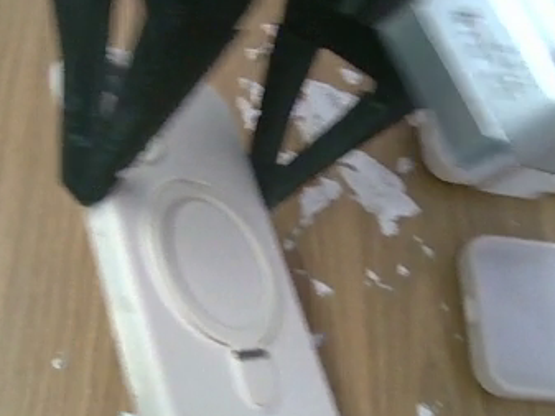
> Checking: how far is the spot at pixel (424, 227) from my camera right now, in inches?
Depth: 12.5 inches.
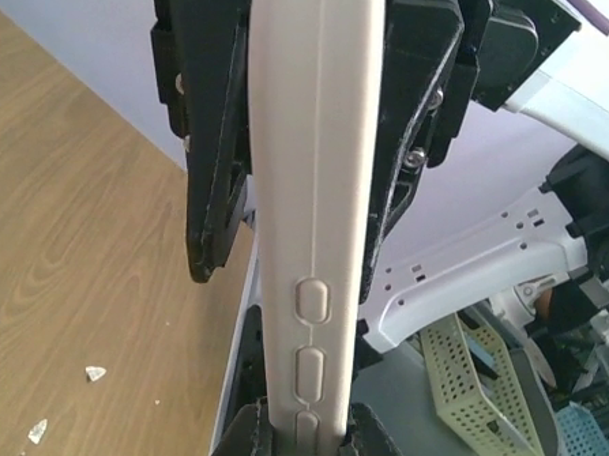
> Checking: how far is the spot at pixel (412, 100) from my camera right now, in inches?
Depth: 5.1 inches.
